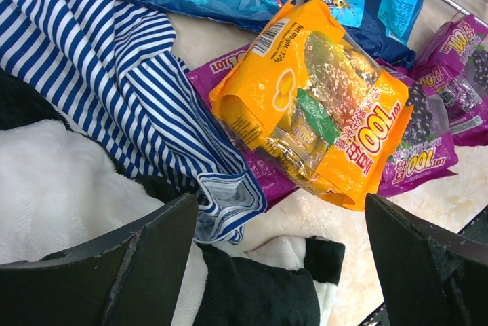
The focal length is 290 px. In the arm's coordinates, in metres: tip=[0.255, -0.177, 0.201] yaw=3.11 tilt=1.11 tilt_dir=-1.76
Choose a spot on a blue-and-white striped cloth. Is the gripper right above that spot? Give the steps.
Blue-and-white striped cloth: pixel (85, 47)
Spot straight below the gripper: (241, 211)
Error right in the picture ≈ -0.144 m
Error up in the picture ≈ 0.145 m
Picture right, in the arm's axes = (cos(yaw), sin(yaw)) = (cos(3.11), sin(3.11)) = (-1.000, 0.032)
Picture up, in the arm's axes = (-sin(yaw), cos(yaw)) = (-0.032, -1.000)
Move = error right * picture right + error up * picture up = -0.144 * (-1.000, 0.032) + 0.145 * (-0.032, -1.000) = (0.139, -0.150) m
Goal = tip + move = (0.255, -0.177) + (0.139, -0.150) = (0.394, -0.327) m
Length of the move = sqrt(0.139^2 + (-0.150)^2) = 0.205 m
Lined up (within 0.02 m)? 0.205 >= 0.02, so no
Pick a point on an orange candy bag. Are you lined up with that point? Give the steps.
Orange candy bag: pixel (308, 101)
Spot straight below the gripper: (241, 211)
Error right in the picture ≈ 0.049 m
Error up in the picture ≈ 0.094 m
Picture right, in the arm's axes = (cos(yaw), sin(yaw)) = (cos(3.11), sin(3.11)) = (-1.000, 0.032)
Picture up, in the arm's axes = (-sin(yaw), cos(yaw)) = (-0.032, -1.000)
Move = error right * picture right + error up * picture up = 0.049 * (-1.000, 0.032) + 0.094 * (-0.032, -1.000) = (-0.052, -0.092) m
Goal = tip + move = (0.255, -0.177) + (-0.052, -0.092) = (0.203, -0.269) m
Length of the move = sqrt((-0.052)^2 + (-0.092)^2) = 0.106 m
Lined up (within 0.02 m)? 0.106 >= 0.02, so no
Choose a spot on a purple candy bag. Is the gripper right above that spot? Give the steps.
Purple candy bag: pixel (207, 76)
Spot straight below the gripper: (241, 211)
Error right in the picture ≈ -0.035 m
Error up in the picture ≈ 0.127 m
Picture right, in the arm's axes = (cos(yaw), sin(yaw)) = (cos(3.11), sin(3.11)) = (-1.000, 0.032)
Picture up, in the arm's axes = (-sin(yaw), cos(yaw)) = (-0.032, -1.000)
Move = error right * picture right + error up * picture up = -0.035 * (-1.000, 0.032) + 0.127 * (-0.032, -1.000) = (0.031, -0.128) m
Goal = tip + move = (0.255, -0.177) + (0.031, -0.128) = (0.286, -0.305) m
Length of the move = sqrt(0.031^2 + (-0.128)^2) = 0.132 m
Lined up (within 0.02 m)? 0.132 >= 0.02, so no
